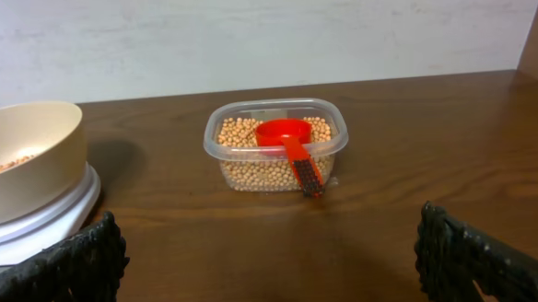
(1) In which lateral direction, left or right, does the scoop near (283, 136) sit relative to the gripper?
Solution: Right.
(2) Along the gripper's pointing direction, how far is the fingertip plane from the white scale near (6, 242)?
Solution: 138 millimeters.
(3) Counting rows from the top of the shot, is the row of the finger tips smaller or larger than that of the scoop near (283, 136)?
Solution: Larger.
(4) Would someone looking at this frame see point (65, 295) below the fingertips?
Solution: Yes.
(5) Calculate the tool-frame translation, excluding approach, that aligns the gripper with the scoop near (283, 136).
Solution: Right: 20 millimeters, then down: 69 millimeters.
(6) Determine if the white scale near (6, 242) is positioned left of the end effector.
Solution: Yes.
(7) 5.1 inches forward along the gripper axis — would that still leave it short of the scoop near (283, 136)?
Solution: Yes.
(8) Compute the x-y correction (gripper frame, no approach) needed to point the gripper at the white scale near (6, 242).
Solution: Left: 243 millimeters, then down: 138 millimeters.
